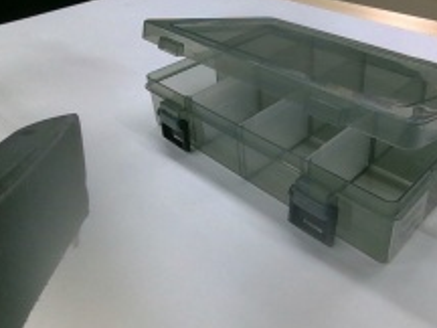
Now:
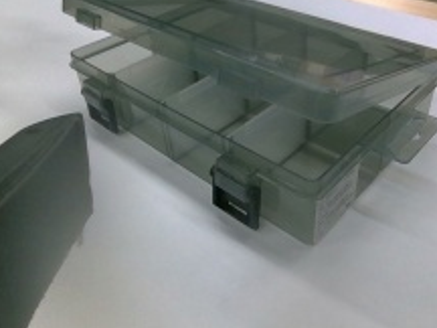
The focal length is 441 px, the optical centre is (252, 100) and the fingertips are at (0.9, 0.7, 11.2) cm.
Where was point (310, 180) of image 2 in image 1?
[389, 201]
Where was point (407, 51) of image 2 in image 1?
out of view
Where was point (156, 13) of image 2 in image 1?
[223, 38]
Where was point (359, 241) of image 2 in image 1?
[429, 261]
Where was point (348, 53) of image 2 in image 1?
[409, 82]
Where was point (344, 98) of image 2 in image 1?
[426, 126]
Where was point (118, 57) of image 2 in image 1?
[189, 79]
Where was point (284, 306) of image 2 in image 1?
[364, 319]
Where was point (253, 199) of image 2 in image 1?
[331, 218]
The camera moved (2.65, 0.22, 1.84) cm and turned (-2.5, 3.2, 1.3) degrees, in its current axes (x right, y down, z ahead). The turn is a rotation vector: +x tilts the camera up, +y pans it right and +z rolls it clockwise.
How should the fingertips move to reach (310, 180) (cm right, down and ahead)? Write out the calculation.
In image 1: (389, 201)
Lens distortion: small
Without the rotation = (389, 201) rotated by (2.5, -3.2, -1.3) degrees = (363, 177)
Parallax in x = 363 - 310 = 53 px
Pixels from centre = 363 - 252 = 111 px
Depth = (focal length × move right - pixels from centre × move ahead) / parallax = (441 × 2.65 - 111 × 1.84) / 53 = (1168.65 - 204.24) / 53 = 964.41 / 53 = 18.2 cm
Right of the camera = (x - centre x) × depth / focal length = (310 - 252) × 18.2 / 441 = 2.4 cm
Down from the camera = (y - centre y) × depth / focal length = (180 - 100) × 18.2 / 441 = 3.3 cm
From the fingertips = (right, down, depth) - fingertips = (2.4, 3.3, 18.2) - (0.9, 0.7, 11.2) = (1.5, 2.6, 7.0) cm
Between the fingers? no
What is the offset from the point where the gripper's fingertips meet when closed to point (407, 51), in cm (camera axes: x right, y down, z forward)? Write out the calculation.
In image 1: out of view, so can't triangulate
Depth ≈ 26.0 cm
Right of the camera = (x - centre x) × depth / focal length = (407 - 252) × 26.0 / 441 = 9.1 cm
Down from the camera = (y - centre y) × depth / focal length = (51 - 100) × 26.0 / 441 = -2.9 cm
From the fingertips = (right, down, depth) - fingertips = (9.1, -2.9, 26.0) - (0.9, 0.7, 11.2) = (8.2, -3.6, 14.8) cm
Between the fingers? no
